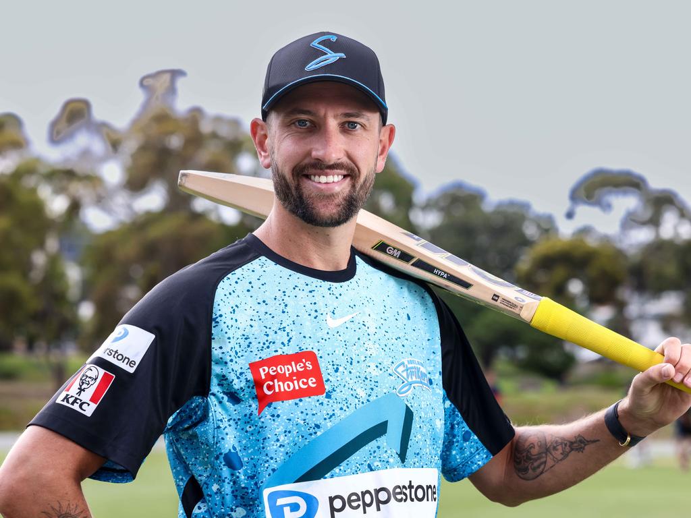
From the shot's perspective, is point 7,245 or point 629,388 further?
point 7,245

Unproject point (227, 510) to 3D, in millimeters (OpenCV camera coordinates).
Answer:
(-273, 583, 2088)

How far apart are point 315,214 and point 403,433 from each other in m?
0.60

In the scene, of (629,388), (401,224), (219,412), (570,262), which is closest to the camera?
(219,412)

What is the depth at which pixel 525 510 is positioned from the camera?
10.2 meters

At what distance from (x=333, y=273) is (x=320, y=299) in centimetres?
10

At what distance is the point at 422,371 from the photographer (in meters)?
2.41

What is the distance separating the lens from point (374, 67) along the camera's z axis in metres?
2.35

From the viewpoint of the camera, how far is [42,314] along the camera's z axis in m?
29.9

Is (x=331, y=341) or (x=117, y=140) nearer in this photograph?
(x=331, y=341)

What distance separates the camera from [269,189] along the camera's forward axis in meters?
2.90

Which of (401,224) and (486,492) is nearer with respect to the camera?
(486,492)

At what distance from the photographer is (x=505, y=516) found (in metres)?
9.66

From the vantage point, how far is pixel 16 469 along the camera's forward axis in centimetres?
186

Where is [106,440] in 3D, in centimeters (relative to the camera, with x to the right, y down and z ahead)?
(-52, 39, 194)

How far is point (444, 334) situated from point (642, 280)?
2888 cm

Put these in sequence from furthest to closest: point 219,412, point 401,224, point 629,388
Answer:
point 401,224
point 629,388
point 219,412

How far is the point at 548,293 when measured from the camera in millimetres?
29938

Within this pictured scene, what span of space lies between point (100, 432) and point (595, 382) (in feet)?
91.4

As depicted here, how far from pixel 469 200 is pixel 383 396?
3160cm

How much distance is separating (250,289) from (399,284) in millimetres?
508

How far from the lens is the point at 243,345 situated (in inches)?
85.1

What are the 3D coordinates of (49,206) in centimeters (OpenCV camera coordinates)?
(-918, -164, 2794)
